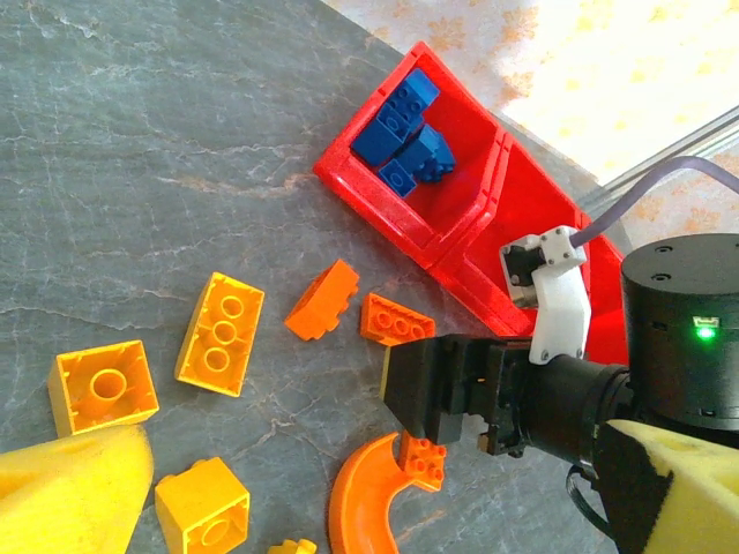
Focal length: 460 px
Question: Would the gripper still be short of the orange arch at (360, 508) after advancing 63 mm in the direction it points?
Answer: Yes

Question: The gripper needs to line up with the orange arch at (360, 508); what side-to-side move does that take? No need to be exact. Tell me briefly.
Answer: Measured left/right from the fingertips, the orange arch at (360, 508) sits 4 mm left.

